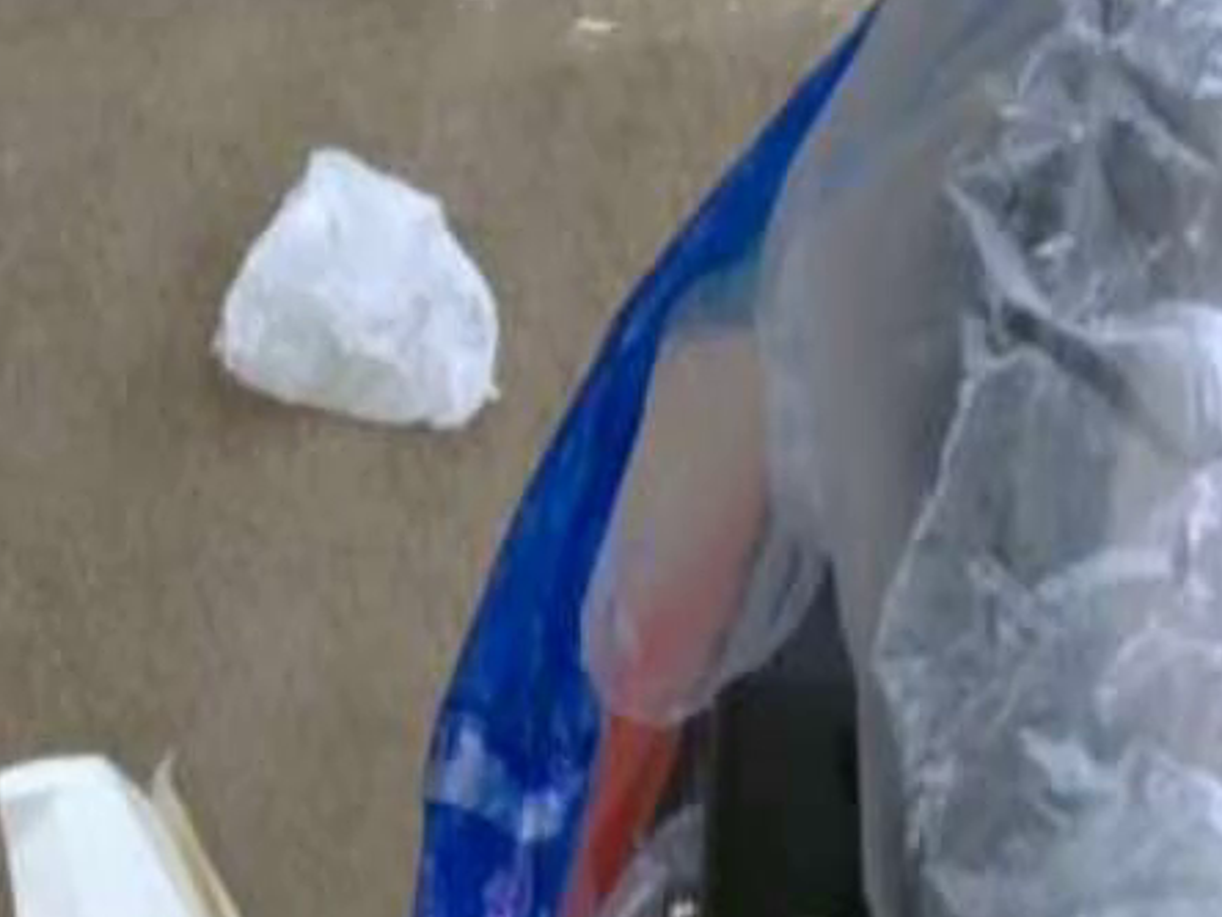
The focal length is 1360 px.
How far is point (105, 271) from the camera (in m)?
0.510
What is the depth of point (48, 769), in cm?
38.3
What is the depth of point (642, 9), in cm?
67.3
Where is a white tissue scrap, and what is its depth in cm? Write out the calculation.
Position in the image: (361, 309)
Edges: (254, 247), (493, 367)
Apparent size = √((493 − 254)² + (367 − 247)²) = 267 px
True size ≈ 9.8 cm
Depth = focal length × true size / apparent size = 1360 × 9.8 / 267 = 49.9 cm
